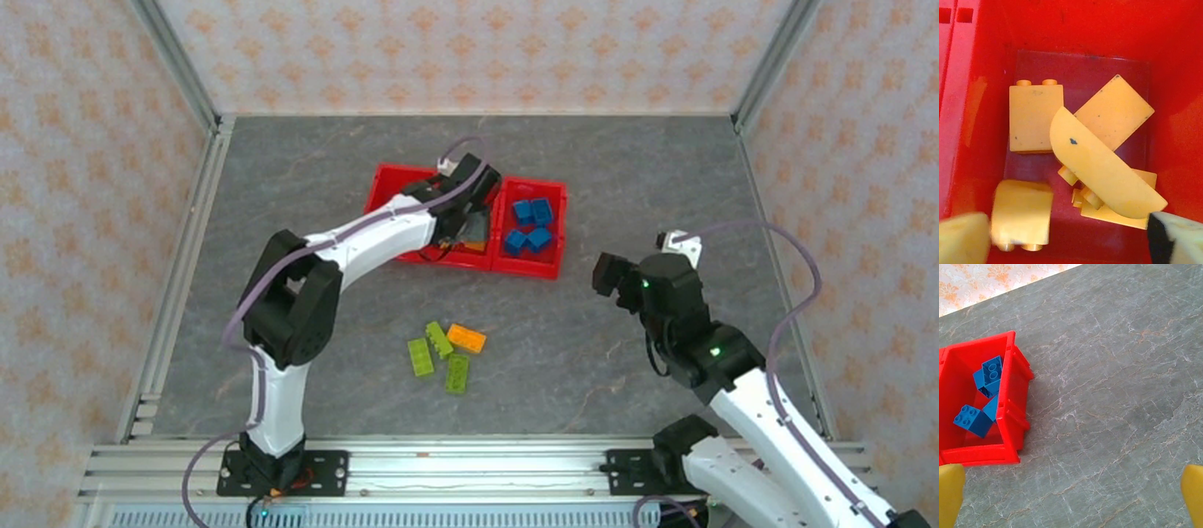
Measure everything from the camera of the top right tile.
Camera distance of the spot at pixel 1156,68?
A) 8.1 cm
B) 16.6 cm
B) 16.6 cm
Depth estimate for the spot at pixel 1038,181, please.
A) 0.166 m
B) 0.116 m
A) 0.166 m
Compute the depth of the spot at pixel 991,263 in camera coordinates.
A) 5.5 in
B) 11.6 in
A) 5.5 in
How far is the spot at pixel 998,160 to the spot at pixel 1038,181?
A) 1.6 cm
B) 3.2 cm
B) 3.2 cm
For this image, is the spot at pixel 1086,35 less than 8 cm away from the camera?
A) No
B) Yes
A) No
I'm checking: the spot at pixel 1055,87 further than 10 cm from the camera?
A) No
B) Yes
B) Yes
